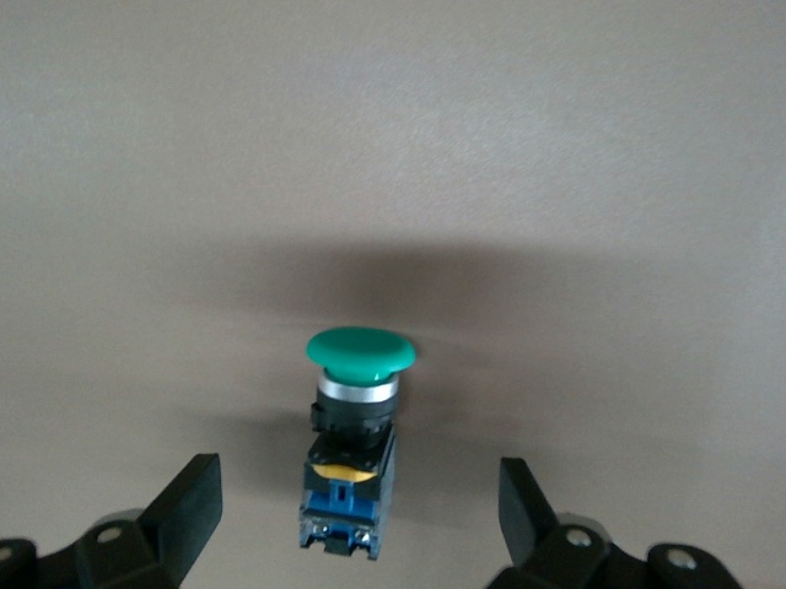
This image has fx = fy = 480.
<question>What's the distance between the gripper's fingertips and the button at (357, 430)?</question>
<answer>About 0.5 inches.</answer>
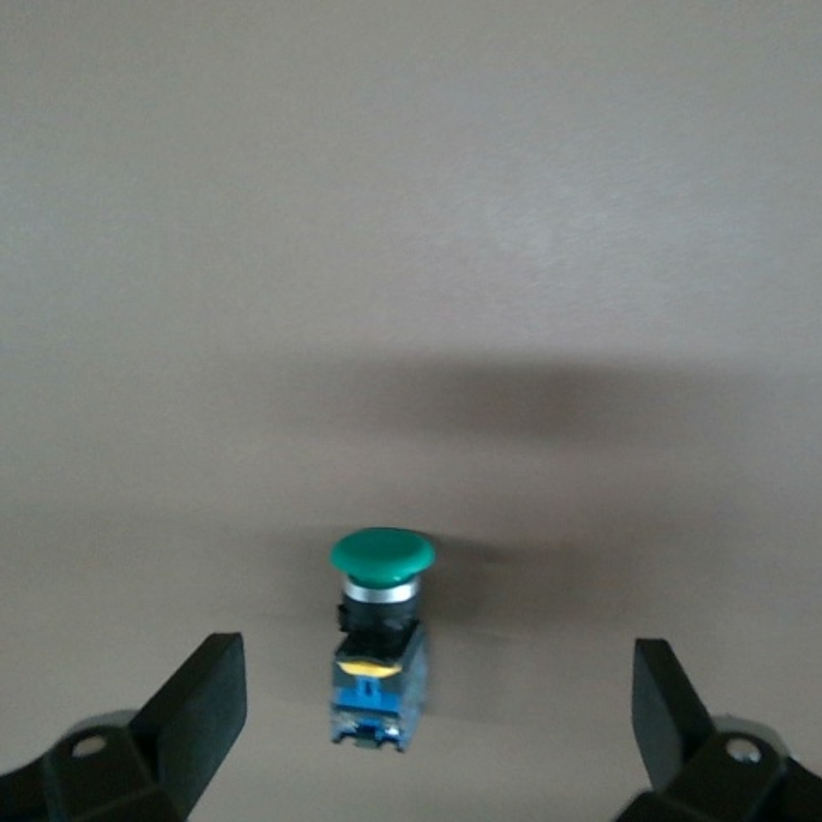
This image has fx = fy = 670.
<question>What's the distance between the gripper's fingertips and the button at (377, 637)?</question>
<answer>About 3.6 inches.</answer>
